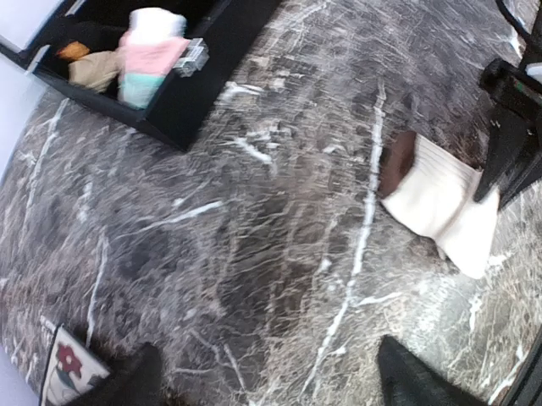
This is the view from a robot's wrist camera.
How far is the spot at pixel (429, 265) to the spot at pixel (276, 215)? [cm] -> 13.2
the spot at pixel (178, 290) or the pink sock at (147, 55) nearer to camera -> pink sock at (147, 55)
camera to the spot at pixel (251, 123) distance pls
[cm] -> 25.7
